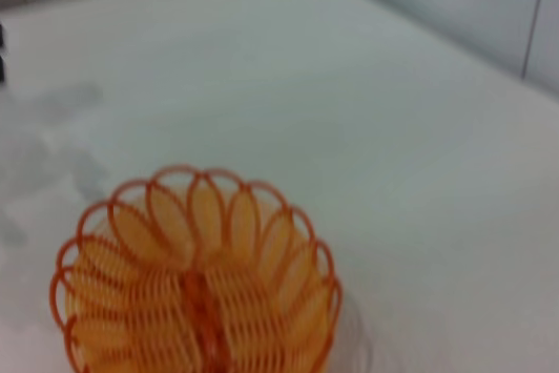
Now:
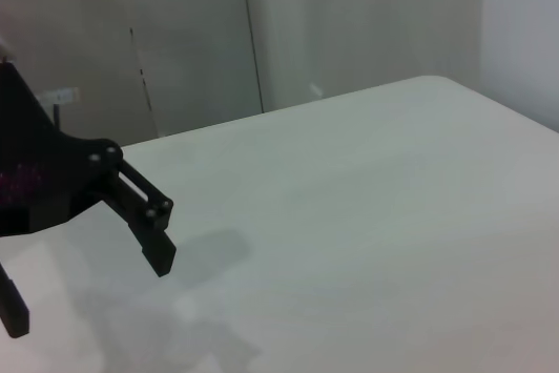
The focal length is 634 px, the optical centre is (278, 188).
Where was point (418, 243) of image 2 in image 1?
[251, 86]
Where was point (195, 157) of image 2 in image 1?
[59, 22]
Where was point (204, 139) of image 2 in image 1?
[67, 6]
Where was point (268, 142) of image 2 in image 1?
[128, 8]
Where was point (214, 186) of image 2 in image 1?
[77, 47]
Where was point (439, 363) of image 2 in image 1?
[255, 167]
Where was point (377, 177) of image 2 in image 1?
[223, 36]
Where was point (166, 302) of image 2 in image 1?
[35, 139]
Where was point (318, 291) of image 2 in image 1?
[166, 125]
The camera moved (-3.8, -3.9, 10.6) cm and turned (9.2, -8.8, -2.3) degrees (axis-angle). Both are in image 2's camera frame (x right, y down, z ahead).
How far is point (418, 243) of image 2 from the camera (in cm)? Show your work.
Match in image 1: (251, 86)
Lens distortion: small
With the camera's turn undone = (251, 86) rotated by (-9.2, 8.8, 2.3) degrees = (351, 190)
Parallax in x = 351 - 418 = -67 px
Pixels from centre = 351 - 278 = 73 px
Depth = (focal length × move right - pixels from centre × move ahead) / parallax = (634 × (-3.8) - 73 × 10.6) / (-67) = (-2409.2 - 773.8) / (-67) = -3183 / (-67) = 47.5 cm
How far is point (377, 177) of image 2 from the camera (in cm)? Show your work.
Match in image 1: (223, 36)
Lens distortion: small
With the camera's turn undone = (223, 36) rotated by (-9.2, 8.8, 2.3) degrees = (325, 141)
Parallax in x = 325 - 377 = -52 px
Pixels from centre = 325 - 278 = 47 px
Depth = (focal length × move right - pixels from centre × move ahead) / parallax = (634 × (-3.8) - 47 × 10.6) / (-52) = (-2409.2 - 498.2) / (-52) = -2907.4 / (-52) = 55.9 cm
